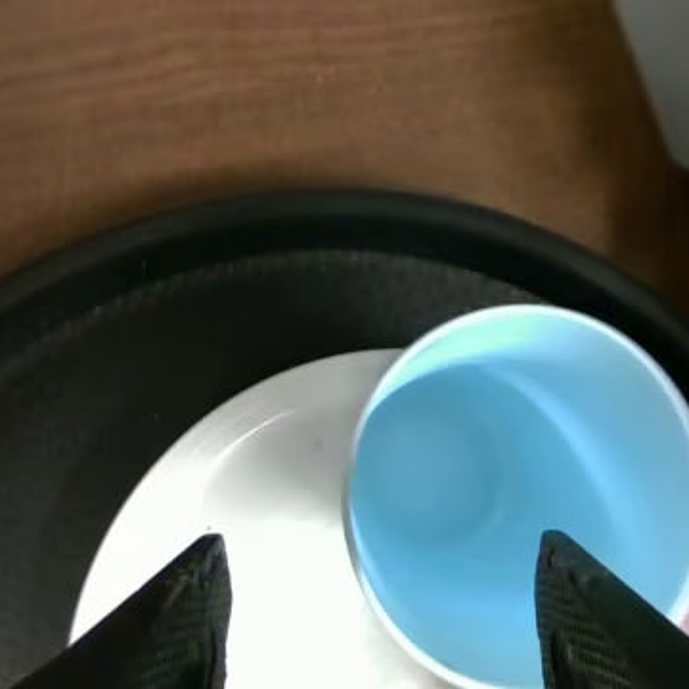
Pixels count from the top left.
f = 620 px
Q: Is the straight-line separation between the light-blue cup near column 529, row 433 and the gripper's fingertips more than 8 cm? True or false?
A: True.
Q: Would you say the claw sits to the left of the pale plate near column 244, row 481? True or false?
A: False.
